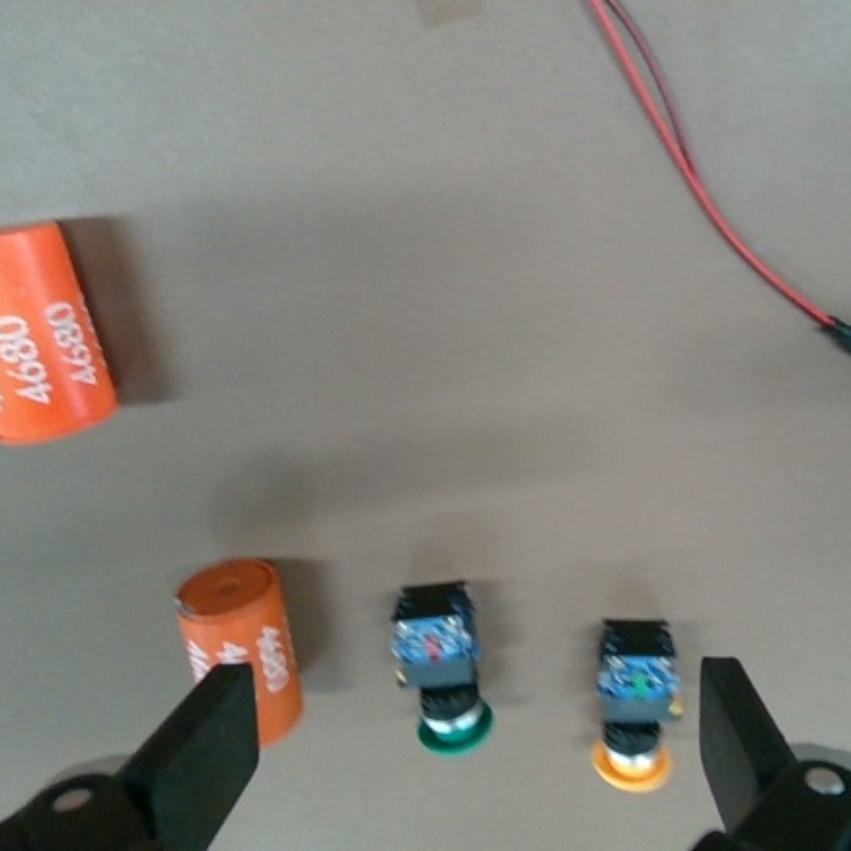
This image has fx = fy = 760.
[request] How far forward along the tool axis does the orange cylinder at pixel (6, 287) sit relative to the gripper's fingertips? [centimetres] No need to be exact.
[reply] roughly 12 centimetres
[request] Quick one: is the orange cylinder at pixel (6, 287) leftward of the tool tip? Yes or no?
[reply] yes
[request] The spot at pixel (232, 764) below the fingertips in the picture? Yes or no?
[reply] yes
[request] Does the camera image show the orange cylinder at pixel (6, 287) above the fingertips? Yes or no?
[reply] yes
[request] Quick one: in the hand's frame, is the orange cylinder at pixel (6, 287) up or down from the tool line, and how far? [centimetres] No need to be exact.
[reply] up by 9 centimetres
